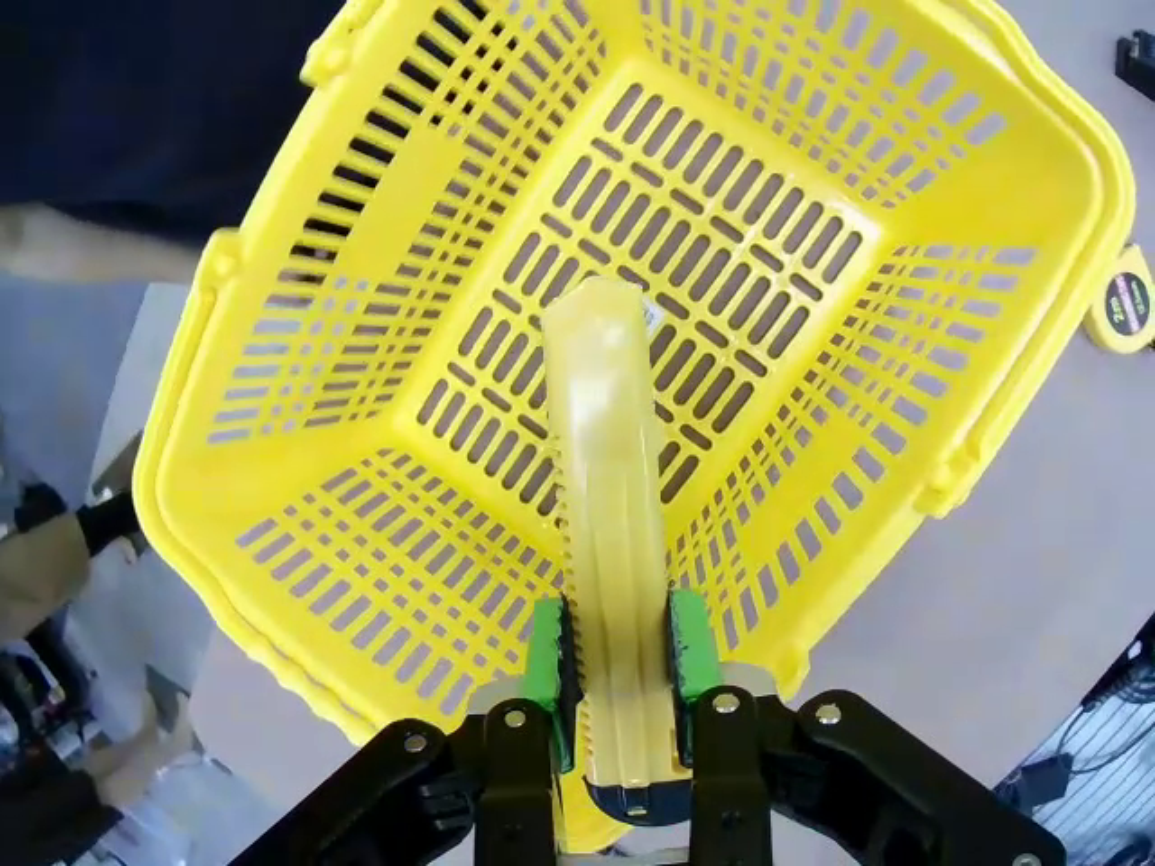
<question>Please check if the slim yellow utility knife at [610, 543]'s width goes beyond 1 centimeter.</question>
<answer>Yes.</answer>
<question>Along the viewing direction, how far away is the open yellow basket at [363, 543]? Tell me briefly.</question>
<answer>Roughly 32.1 centimeters.</answer>
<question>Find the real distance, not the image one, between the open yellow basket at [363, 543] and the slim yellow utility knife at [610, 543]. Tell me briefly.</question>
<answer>roughly 22.2 centimeters</answer>
